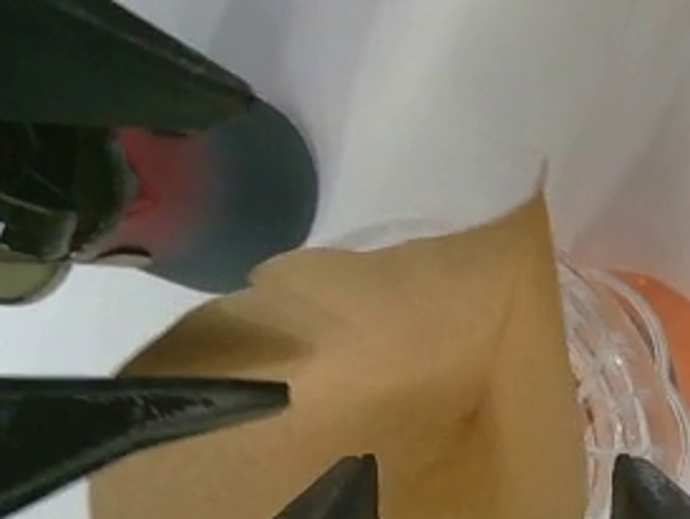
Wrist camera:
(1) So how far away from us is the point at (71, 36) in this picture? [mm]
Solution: 168 millimetres.
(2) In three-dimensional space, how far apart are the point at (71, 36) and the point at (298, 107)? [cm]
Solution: 28.9 centimetres.
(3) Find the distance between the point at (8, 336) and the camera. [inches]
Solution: 20.7 inches.
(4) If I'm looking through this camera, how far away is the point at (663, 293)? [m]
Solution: 0.375 metres.
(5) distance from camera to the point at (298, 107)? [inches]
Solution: 17.9 inches.
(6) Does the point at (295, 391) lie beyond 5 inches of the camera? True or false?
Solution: True.
